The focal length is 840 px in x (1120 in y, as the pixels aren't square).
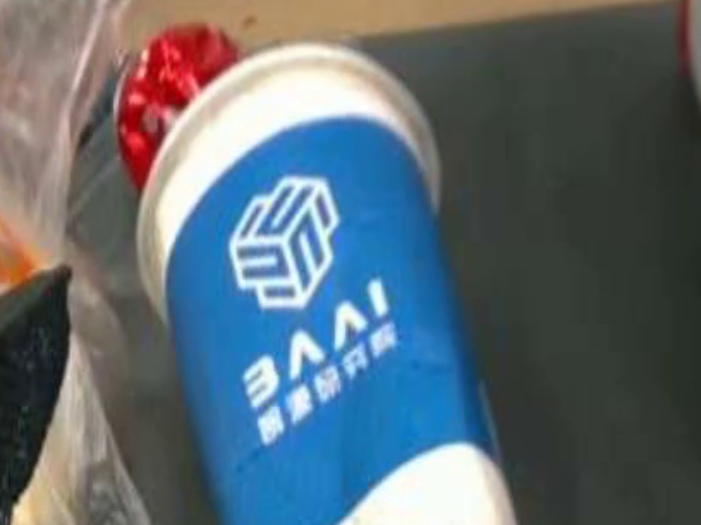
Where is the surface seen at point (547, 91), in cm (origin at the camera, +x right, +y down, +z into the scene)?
(9.7, -6.4, 41.4)

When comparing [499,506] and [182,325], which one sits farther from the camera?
[182,325]

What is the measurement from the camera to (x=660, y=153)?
13.66 inches

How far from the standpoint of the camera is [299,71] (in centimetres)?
22.7

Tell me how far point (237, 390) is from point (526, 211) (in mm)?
173

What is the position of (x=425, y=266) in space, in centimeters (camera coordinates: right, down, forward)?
(1.7, 0.1, 19.5)

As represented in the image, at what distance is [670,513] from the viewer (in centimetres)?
21.0

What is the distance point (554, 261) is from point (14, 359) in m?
0.231

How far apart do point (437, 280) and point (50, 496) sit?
0.114 meters

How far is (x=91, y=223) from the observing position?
0.381 m

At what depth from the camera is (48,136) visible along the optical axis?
232 mm

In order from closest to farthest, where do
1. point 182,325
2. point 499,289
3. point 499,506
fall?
point 499,506
point 182,325
point 499,289

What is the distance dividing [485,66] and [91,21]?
0.261 meters

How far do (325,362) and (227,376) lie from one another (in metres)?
0.027

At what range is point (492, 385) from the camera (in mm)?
261

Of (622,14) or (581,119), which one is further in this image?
(622,14)

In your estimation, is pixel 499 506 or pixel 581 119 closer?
pixel 499 506

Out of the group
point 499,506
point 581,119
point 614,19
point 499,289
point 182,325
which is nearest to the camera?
point 499,506

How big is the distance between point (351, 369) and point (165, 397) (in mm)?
124

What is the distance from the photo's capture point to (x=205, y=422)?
201 millimetres

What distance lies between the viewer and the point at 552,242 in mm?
313

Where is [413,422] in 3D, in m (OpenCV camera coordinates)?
(0.013, 0.025, 0.170)

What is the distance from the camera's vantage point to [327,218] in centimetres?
20.0
